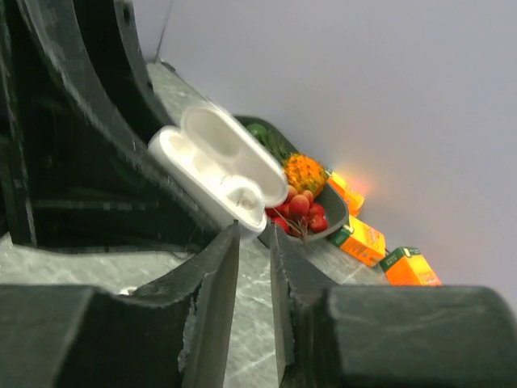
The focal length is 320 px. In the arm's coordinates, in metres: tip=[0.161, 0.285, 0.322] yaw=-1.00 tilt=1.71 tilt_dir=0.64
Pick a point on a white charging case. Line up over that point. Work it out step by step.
White charging case: at (232, 177)
Where the gripper would land: (252, 232)
Error right in the image ≈ -0.016 m
Error up in the image ≈ 0.022 m
Image right, in the arm's axes = (cos(yaw), sin(yaw)) = (cos(-1.00), sin(-1.00)) = (0.540, -0.841)
Image up, in the arm's axes = (-sin(yaw), cos(yaw)) = (0.841, 0.540)
Move = error right × image right + error up × image up = -0.016 × (0.540, -0.841) + 0.022 × (0.841, 0.540) = (0.010, 0.025) m
New position = tip + move = (0.161, 0.285) + (0.010, 0.025) = (0.171, 0.310) m
Length of the move = √(0.010² + 0.025²) = 0.027 m
Lined up to begin with (within 0.02 m)? 0.027 ≥ 0.02, so no
